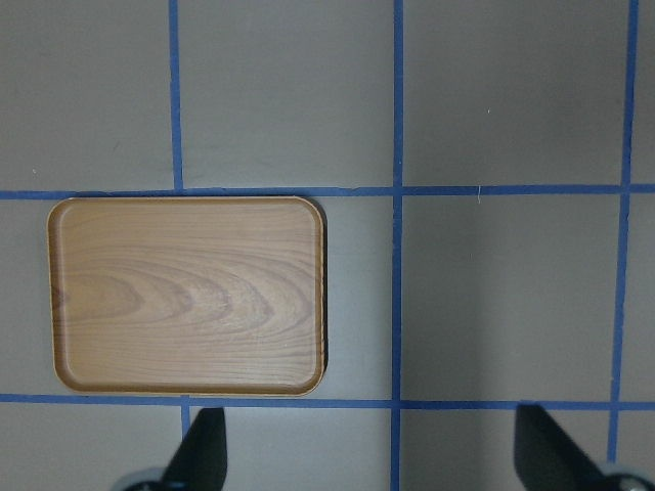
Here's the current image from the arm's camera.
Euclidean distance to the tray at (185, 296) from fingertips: 41.4 centimetres.
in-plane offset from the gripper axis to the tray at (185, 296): 17.6 centimetres to the left; 3.7 centimetres down.
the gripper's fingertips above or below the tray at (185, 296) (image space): Below.
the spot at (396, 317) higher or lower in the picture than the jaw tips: Higher.
